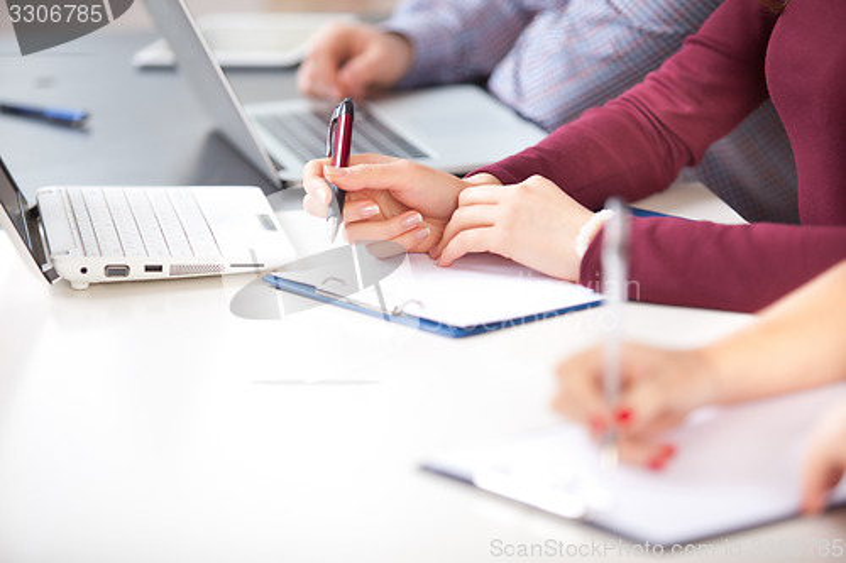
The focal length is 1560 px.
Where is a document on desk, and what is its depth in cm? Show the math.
Position in the image: (437, 291)
Edge pixels: (264, 278), (599, 301)
Size in pixels = √((599 - 264)² + (301 - 278)²) = 336 px
Real size ≈ 31.1 cm
Depth = focal length × real size / size in pixels = 1560 × 31.1 / 336 = 144.4 cm
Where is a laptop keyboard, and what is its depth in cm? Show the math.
Position in the image: (315, 136)
Edge pixels: (256, 120), (425, 154)
Size in pixels = √((425 - 256)² + (154 - 120)²) = 172 px
Real size ≈ 22.0 cm
Depth = focal length × real size / size in pixels = 1560 × 22.0 / 172 = 199.5 cm
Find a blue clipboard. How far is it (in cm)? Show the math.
Position in the image: (415, 318)
Edge pixels: (263, 278), (598, 305)
Size in pixels = √((598 - 263)² + (305 - 278)²) = 336 px
Real size ≈ 30.4 cm
Depth = focal length × real size / size in pixels = 1560 × 30.4 / 336 = 141.1 cm
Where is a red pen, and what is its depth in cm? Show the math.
Position in the image: (339, 159)
Edge pixels: (332, 240), (346, 98)
Size in pixels = √((346 - 332)² + (240 - 98)²) = 143 px
Real size ≈ 13.9 cm
Depth = focal length × real size / size in pixels = 1560 × 13.9 / 143 = 151.6 cm
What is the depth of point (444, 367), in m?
1.323
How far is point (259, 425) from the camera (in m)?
1.280
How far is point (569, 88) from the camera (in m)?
1.981
